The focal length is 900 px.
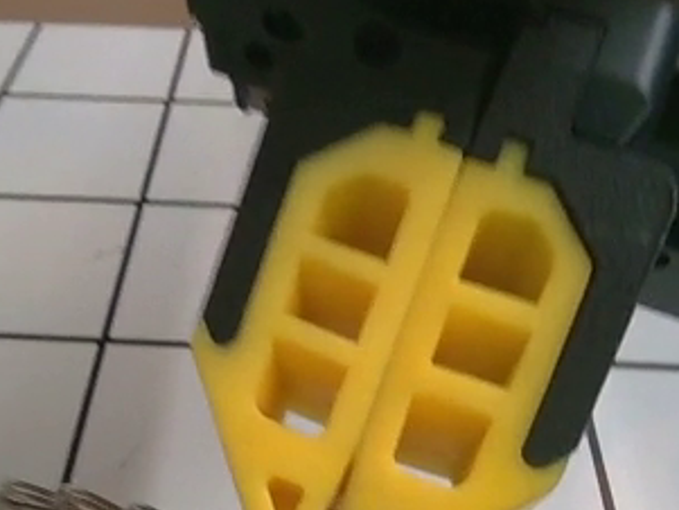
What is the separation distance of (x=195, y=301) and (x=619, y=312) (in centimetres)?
30.4

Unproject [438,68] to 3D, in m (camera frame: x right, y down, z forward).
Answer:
(0.013, -0.024, 0.120)

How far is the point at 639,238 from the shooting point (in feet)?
0.364

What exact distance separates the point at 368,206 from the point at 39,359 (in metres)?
0.279

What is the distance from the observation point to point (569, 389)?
0.110 metres

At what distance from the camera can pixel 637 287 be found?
0.362 ft

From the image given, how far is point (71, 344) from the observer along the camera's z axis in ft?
1.221

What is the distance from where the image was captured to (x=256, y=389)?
11.5 centimetres

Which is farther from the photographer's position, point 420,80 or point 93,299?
point 93,299

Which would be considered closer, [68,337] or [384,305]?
[384,305]

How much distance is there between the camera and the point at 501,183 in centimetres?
11.5

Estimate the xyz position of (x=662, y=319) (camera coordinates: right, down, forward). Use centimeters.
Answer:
(14.3, 2.9, 40.6)

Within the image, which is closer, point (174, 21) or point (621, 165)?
point (621, 165)

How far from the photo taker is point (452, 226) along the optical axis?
0.377ft

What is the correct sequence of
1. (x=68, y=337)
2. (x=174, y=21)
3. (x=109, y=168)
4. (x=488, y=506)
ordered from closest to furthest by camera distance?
(x=488, y=506)
(x=68, y=337)
(x=109, y=168)
(x=174, y=21)

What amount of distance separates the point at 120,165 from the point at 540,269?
0.391 m

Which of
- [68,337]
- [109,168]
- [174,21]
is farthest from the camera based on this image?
[174,21]

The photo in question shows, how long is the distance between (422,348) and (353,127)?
0.030 m

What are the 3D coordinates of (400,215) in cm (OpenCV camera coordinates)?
(0.8, -0.5, 11.9)

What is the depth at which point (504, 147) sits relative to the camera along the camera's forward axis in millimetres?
115

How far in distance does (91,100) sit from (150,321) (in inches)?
7.70

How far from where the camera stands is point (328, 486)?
112mm

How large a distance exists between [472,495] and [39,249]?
349 millimetres
